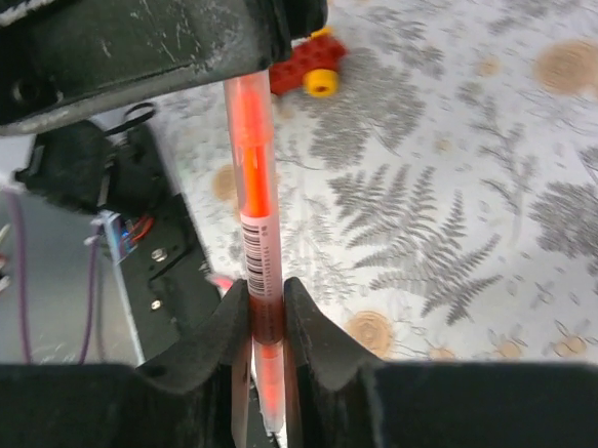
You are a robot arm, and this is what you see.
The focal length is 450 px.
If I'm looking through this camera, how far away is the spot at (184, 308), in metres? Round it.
The spot at (184, 308) sits about 0.45 metres away.
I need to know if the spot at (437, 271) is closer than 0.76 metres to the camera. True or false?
true
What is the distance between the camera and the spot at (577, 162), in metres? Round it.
Around 0.30 metres.
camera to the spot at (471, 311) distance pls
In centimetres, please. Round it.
Close to 32 centimetres.
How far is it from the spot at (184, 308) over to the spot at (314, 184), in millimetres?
Approximately 187 millimetres.
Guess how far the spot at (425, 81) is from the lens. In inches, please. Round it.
I'd estimate 15 inches.
